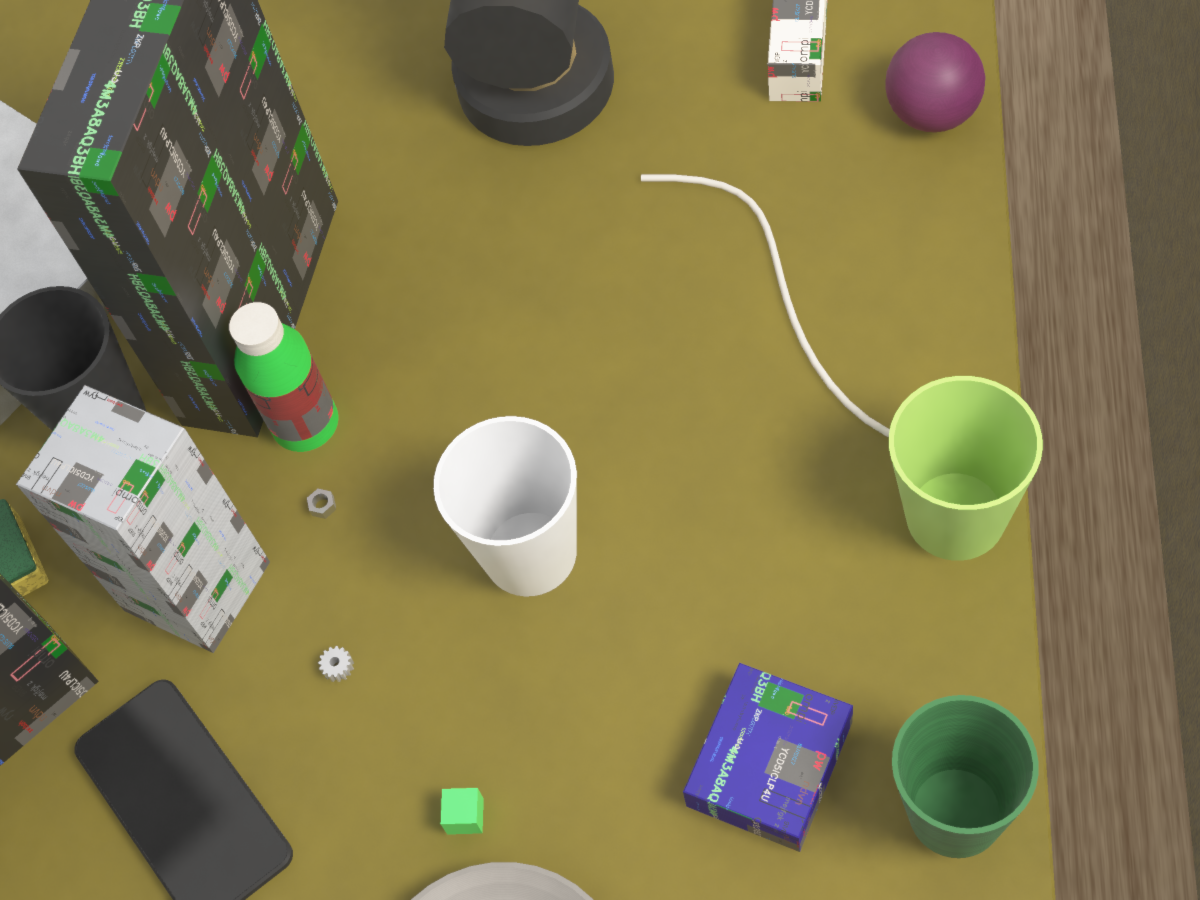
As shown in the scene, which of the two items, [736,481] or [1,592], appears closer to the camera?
[1,592]

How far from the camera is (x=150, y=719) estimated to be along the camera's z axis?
45.70 inches

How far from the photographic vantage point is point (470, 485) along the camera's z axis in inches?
45.30

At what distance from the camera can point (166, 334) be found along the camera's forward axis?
1147 millimetres

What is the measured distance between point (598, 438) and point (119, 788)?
0.366 m

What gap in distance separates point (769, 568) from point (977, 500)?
135mm

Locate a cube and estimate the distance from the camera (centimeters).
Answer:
(462, 811), 109.8 centimeters

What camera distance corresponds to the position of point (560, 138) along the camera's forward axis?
52.50 inches

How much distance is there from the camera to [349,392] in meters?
1.263

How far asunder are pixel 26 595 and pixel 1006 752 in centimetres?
62.1

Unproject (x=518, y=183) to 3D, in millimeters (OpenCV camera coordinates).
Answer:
(-57, -186, 1327)

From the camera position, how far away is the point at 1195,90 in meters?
1.816

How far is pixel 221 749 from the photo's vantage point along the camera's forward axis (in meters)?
1.151

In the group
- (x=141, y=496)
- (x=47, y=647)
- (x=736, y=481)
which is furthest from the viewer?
(x=736, y=481)

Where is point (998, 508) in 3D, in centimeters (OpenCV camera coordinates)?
(22.5, 3.3, 107.5)

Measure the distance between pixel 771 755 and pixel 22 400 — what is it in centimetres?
50.6

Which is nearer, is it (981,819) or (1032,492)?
(981,819)

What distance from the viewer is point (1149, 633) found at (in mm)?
1989
